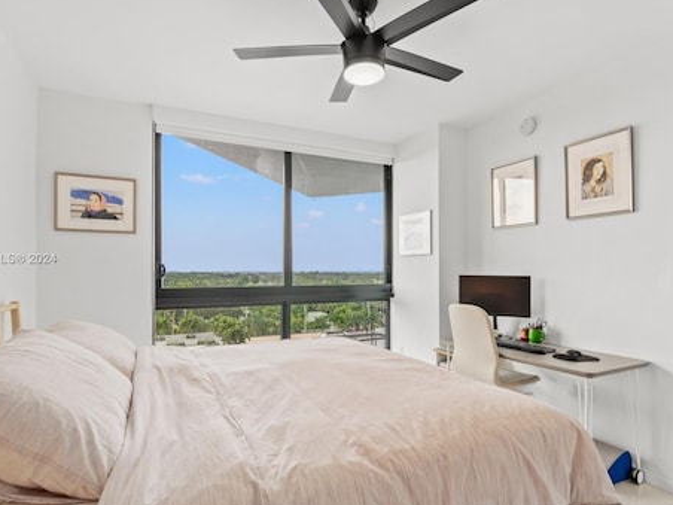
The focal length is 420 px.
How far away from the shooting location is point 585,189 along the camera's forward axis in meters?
2.82

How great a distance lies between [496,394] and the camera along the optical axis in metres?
1.58

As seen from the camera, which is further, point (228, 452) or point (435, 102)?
point (435, 102)

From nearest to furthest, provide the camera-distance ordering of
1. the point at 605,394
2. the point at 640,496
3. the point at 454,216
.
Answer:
the point at 640,496
the point at 605,394
the point at 454,216

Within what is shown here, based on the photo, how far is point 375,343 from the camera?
441 centimetres

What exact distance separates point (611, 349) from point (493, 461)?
194 centimetres

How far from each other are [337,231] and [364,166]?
0.76m

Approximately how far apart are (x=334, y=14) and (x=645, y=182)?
2080 millimetres

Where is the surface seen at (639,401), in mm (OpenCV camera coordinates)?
(1829, 899, 2475)

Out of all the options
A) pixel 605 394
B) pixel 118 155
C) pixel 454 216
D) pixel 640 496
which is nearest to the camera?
pixel 640 496

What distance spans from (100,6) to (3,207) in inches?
46.8

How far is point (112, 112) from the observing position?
3200 millimetres

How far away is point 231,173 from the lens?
3827 millimetres

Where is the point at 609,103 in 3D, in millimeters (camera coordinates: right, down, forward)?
(1772, -963, 2697)

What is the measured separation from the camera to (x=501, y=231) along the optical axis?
353 centimetres

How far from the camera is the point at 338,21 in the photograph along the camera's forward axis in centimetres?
184

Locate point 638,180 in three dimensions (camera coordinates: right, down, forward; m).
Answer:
(1.84, -0.43, 2.53)

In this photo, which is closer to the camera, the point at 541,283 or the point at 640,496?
the point at 640,496

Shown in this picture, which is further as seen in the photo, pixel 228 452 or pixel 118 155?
pixel 118 155

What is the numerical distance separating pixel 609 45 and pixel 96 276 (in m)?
3.71

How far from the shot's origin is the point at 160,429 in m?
1.23

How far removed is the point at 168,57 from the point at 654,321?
10.8 ft

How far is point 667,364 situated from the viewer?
7.70ft
